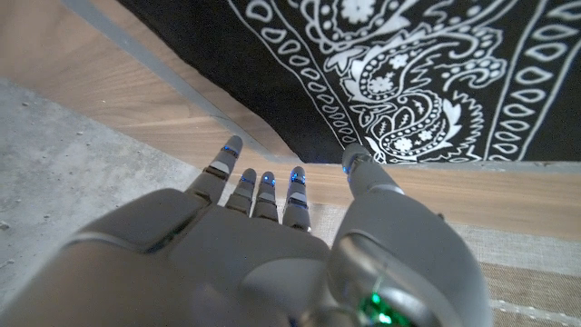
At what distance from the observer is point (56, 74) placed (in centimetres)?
17.7

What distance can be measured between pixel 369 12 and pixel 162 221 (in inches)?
3.84

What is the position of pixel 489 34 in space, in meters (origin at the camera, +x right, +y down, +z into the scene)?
(0.070, -0.045, 0.072)

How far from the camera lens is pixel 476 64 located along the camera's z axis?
0.08 meters

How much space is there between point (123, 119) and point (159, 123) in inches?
2.12

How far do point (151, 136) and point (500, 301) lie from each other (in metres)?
0.56

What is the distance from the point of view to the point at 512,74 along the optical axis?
0.08 m

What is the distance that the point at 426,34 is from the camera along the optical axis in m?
0.08

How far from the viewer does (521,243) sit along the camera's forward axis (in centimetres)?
31.5

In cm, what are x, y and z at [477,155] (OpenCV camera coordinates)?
(11.2, -0.8, 12.3)

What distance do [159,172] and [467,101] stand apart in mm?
398

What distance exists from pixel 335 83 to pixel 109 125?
0.33 metres

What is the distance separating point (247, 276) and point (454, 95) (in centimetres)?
11.7

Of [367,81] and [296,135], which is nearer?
[367,81]

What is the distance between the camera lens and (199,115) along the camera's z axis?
188 millimetres

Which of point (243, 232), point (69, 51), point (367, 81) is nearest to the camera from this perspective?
point (243, 232)

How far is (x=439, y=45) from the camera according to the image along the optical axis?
7.9cm

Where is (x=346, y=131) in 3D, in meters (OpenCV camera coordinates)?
(0.037, -0.026, 0.144)

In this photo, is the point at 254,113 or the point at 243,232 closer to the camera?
the point at 243,232

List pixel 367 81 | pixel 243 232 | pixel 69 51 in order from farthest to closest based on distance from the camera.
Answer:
pixel 69 51 > pixel 367 81 > pixel 243 232

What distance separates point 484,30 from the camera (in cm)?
7.1

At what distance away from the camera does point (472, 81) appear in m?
0.09

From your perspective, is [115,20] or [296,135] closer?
[115,20]
